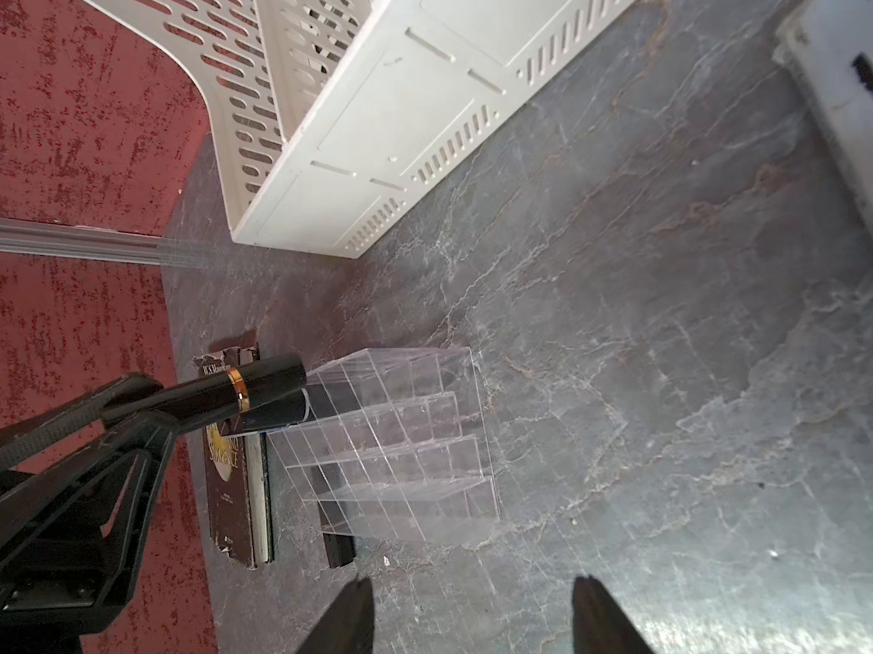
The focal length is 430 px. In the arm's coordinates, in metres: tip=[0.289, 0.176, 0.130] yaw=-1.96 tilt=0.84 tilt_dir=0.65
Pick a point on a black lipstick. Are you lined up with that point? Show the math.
Black lipstick: at (265, 385)
Going straight down, the gripper lands at: (666, 475)
Error right in the image ≈ -0.145 m
Error up in the image ≈ 0.031 m
Image right, in the arm's axes = (cos(yaw), sin(yaw)) = (cos(-1.96), sin(-1.96)) = (-0.379, -0.925)
Image up, in the arm's axes = (-sin(yaw), cos(yaw)) = (0.925, -0.379)
Move = error right × image right + error up × image up = -0.145 × (-0.379, -0.925) + 0.031 × (0.925, -0.379) = (0.084, 0.122) m
New position = tip + move = (0.289, 0.176) + (0.084, 0.122) = (0.373, 0.298) m
Length of the move = √(0.084² + 0.122²) = 0.148 m
Lined up (within 0.02 m)? 0.148 ≥ 0.02, so no
